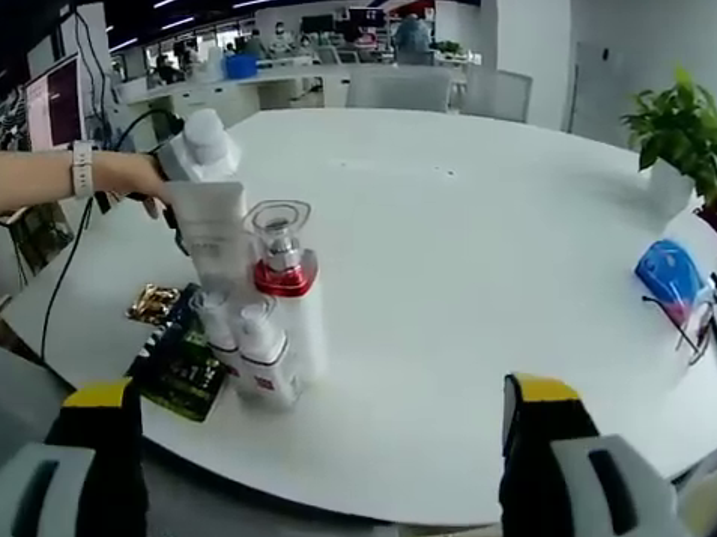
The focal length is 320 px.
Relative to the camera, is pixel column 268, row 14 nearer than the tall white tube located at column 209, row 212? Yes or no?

No.

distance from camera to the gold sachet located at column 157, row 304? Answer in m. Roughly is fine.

I'd estimate 0.34 m.

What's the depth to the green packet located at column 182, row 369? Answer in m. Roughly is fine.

It's 0.27 m away.

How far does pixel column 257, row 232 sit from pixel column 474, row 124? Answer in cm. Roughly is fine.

About 99 cm apart.

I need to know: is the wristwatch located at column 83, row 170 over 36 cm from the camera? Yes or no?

No.

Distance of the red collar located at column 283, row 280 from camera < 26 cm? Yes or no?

Yes.

